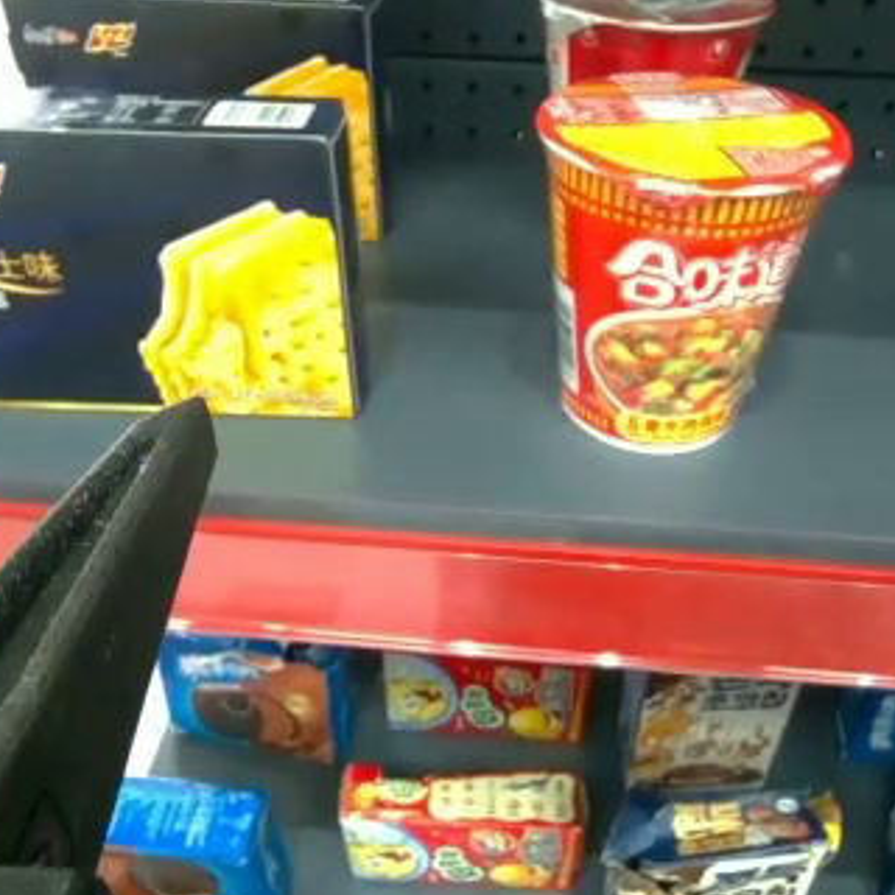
> i need the depth for the noodle cup at pixel (689, 253)
[centimeters]
Roughly 25.0 cm
> What's the noodle cup at pixel (689, 253)'s width, in centimeters?
Roughly 7.3 cm
> Sanity check: how long is the noodle cup at pixel (689, 253) really, in centimeters?
Roughly 11.2 cm
